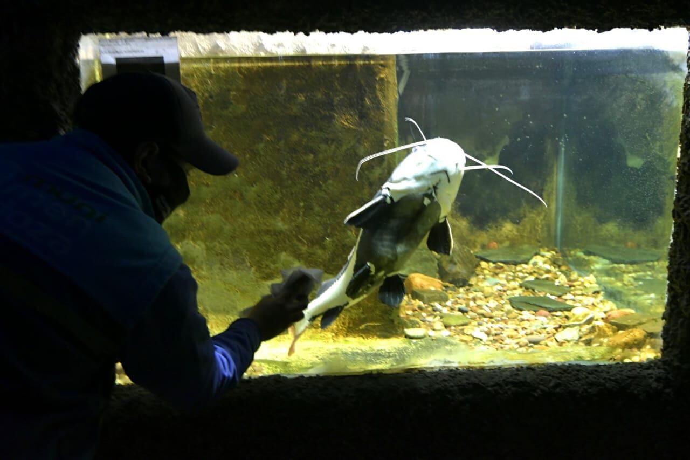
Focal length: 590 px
- Tell me how far into the scene the large catfish at (396, 228) sits, measured from the camera. In cm, please. No need to be exact. Return JSON.
- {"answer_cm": 150}
- Tell me the distance from the viewpoint to the face mask at (169, 192). In cm, please. No need to be exact. Return JSON.
- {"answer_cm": 97}
- how far is point (128, 129) from the baseball cap at (151, 117) in real life
In cm, please. No need to be exact. Return JSON.
- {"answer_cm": 4}
